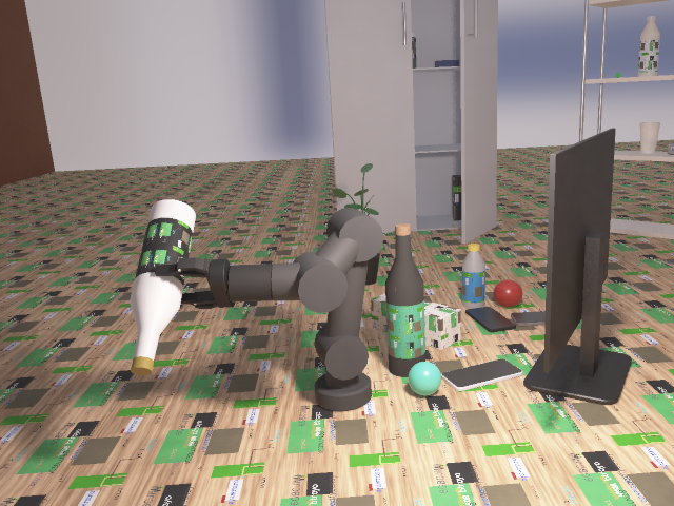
more distant of the phone @ column 481, row 374 / the bottle @ column 159, row 290:
phone
depth to the point at column 427, row 433 (centimetres):
98.8
the ball @ column 424, row 378 z distance from camera (centimetres):
108.3
Euclidean the ball @ column 424, row 378–the bottle @ column 159, row 290 (centimetres):
48.4
depth at the monitor @ column 578, row 276 (centimetres):
104.4
the point at column 162, row 314 camera range (centimetres):
94.7
